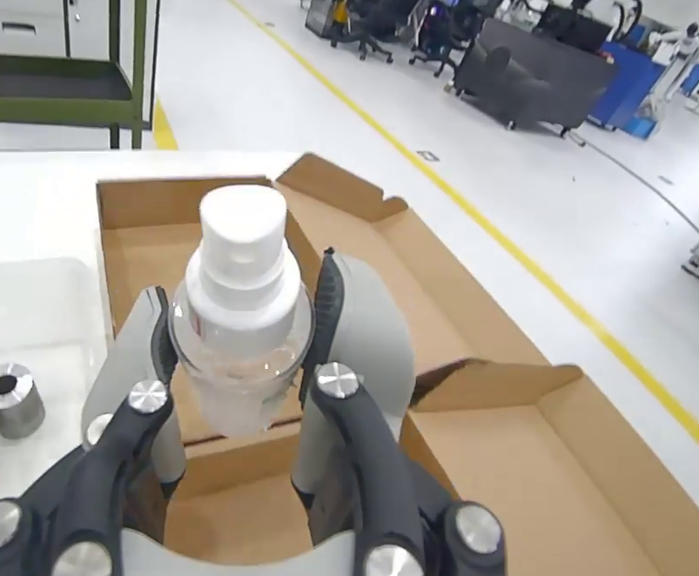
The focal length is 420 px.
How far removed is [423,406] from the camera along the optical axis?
0.34 meters

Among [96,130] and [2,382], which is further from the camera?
[96,130]

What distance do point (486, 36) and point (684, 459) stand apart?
3012mm

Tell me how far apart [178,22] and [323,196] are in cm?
351.4

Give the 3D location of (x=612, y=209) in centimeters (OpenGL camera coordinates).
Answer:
(155.4, 47.2, -277.6)

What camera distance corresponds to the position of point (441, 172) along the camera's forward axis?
2.41m

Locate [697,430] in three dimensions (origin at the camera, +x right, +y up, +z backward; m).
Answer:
(1.168, -0.479, -1.566)

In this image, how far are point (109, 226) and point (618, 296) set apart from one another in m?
2.15

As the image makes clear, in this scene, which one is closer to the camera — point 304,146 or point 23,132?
point 23,132

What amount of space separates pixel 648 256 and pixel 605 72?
5.118ft

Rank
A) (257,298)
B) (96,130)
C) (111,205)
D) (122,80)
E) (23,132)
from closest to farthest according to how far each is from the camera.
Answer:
(257,298) → (111,205) → (122,80) → (23,132) → (96,130)

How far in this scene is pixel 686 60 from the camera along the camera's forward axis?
15.492 ft

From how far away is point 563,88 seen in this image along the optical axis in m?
3.16

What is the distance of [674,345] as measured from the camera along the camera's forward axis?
74.78 inches

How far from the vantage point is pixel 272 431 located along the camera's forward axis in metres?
0.29

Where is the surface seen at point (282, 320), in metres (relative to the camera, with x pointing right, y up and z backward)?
(-0.016, -0.008, -0.095)

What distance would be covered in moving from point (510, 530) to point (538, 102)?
3.43 meters

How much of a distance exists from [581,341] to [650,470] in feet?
4.60

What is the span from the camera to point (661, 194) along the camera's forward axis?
10.777 ft

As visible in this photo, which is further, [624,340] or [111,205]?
[624,340]

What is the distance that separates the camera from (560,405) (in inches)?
18.36

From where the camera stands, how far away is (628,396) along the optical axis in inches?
61.50

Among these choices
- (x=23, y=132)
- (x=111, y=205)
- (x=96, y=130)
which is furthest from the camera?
(x=96, y=130)
